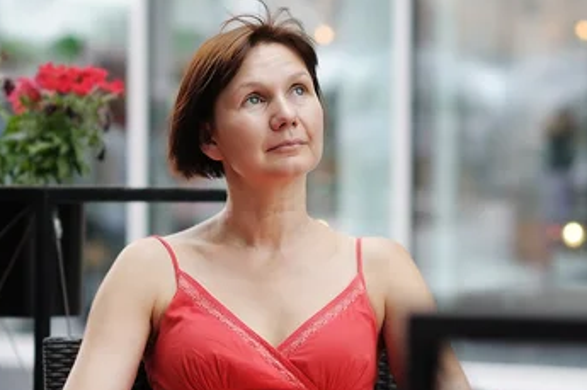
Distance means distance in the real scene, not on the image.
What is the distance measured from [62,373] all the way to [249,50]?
60 centimetres

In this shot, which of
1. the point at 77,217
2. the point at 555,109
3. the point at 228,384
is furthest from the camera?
the point at 555,109

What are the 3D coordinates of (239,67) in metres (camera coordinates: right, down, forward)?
(-0.08, -0.19, 4.30)

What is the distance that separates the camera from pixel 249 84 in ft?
14.0

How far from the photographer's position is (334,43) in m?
12.6

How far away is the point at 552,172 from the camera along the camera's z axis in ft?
39.4

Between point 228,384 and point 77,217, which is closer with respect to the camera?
point 228,384

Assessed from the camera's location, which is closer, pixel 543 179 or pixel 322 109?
pixel 322 109

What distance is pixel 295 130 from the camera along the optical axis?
13.9 feet

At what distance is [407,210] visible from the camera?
1245 cm

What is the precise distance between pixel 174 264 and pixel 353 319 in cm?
28

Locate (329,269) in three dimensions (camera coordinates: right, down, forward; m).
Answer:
(0.05, 0.11, 4.31)

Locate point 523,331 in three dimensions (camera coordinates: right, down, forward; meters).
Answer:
(0.19, 0.11, 2.35)

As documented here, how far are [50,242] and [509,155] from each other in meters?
6.79

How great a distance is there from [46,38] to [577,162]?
2.83 m

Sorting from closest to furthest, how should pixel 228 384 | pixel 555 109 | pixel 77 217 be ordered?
pixel 228 384, pixel 77 217, pixel 555 109

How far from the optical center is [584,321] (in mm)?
2306

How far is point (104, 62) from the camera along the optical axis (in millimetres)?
13252

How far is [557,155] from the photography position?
1199cm

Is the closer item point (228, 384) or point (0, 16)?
point (228, 384)

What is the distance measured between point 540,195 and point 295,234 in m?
7.76

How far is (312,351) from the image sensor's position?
418cm

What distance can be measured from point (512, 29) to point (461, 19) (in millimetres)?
264
